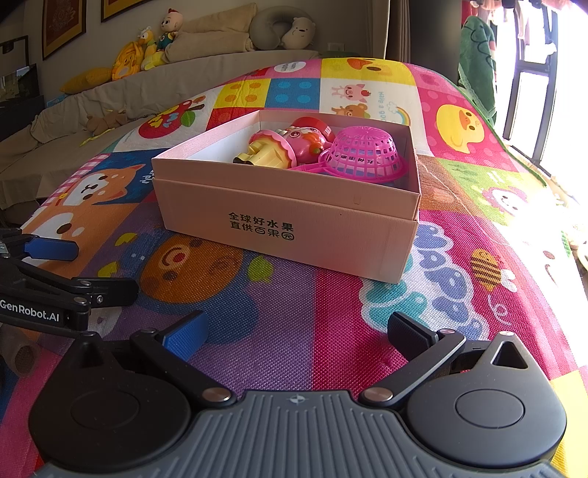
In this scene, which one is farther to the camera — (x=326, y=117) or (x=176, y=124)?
(x=176, y=124)

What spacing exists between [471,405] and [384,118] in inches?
19.79

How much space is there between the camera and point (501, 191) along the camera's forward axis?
333mm

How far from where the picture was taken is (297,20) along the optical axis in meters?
0.97

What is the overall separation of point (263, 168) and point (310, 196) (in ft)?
0.11

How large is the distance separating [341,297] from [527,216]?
0.32m

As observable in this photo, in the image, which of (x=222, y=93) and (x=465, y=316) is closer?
(x=465, y=316)

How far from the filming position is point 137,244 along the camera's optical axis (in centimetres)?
21.4

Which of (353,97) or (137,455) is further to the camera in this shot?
(353,97)

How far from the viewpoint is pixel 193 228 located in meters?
0.21

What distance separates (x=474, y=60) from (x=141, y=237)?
1.59 meters

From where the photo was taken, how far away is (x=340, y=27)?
40.30 inches

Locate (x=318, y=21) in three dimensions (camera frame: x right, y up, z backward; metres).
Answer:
(0.103, 1.130, -1.015)

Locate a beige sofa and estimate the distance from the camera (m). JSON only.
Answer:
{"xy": [128, 92], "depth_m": 1.150}

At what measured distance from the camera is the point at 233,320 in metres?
0.16

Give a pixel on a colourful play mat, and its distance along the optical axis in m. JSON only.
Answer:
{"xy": [257, 313], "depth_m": 0.164}

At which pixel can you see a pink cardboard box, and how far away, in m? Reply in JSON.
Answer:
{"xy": [294, 217], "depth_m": 0.174}

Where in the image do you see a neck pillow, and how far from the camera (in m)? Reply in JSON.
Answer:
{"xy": [283, 29], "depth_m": 1.007}

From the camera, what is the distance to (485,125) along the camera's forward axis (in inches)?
17.49

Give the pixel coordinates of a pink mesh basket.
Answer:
(362, 154)

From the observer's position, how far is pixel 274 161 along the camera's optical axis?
24.4 cm

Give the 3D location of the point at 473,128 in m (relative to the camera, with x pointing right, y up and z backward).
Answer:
(0.366, 0.249, -0.442)
